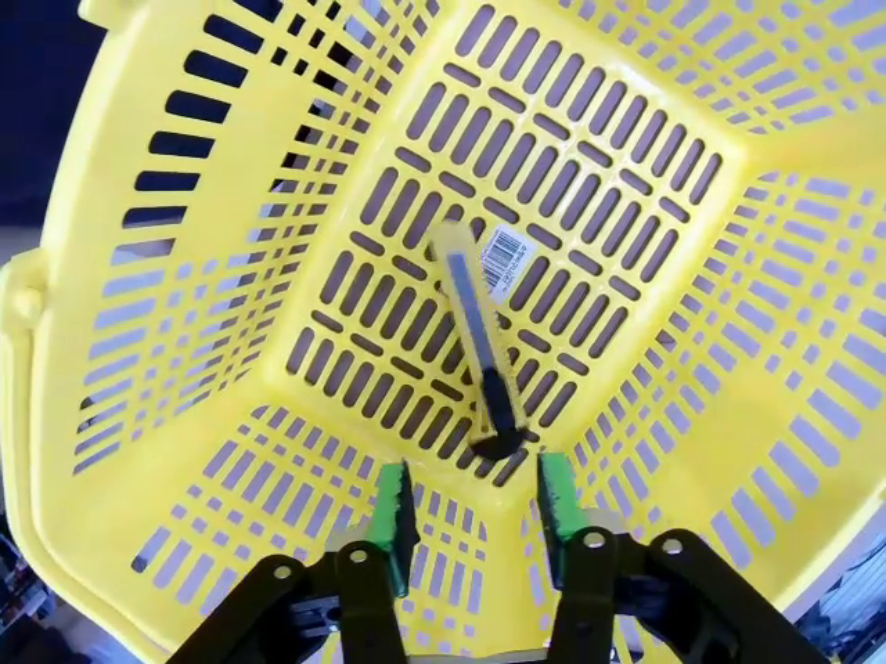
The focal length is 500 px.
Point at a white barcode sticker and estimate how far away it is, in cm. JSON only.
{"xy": [508, 252], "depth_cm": 26.8}
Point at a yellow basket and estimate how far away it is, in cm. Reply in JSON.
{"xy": [229, 335], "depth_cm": 23.4}
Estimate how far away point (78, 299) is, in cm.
11.9
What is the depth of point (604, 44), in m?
0.225
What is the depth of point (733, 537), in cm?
15.1
